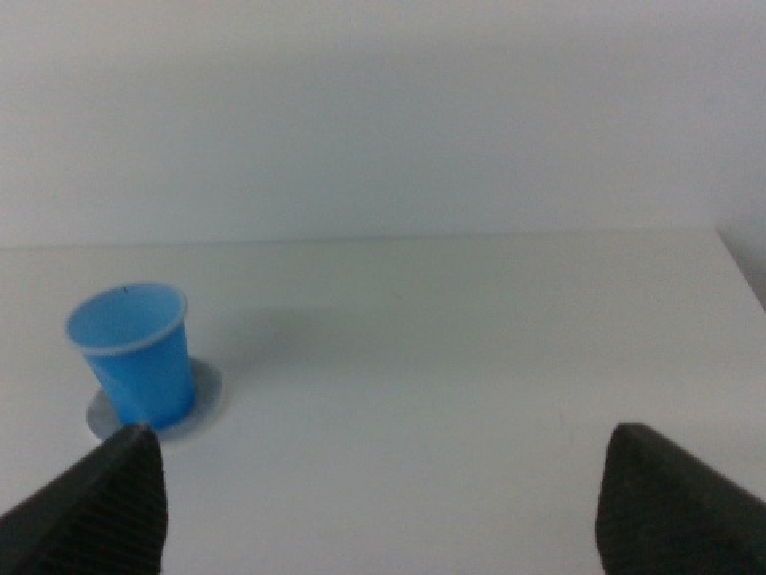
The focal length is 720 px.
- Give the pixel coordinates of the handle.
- I don't see any handle in this image.
- Give the pixel coordinates of the cup.
- 138,352
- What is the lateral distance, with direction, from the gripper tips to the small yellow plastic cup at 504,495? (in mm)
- I don't see the small yellow plastic cup anywhere in the frame.
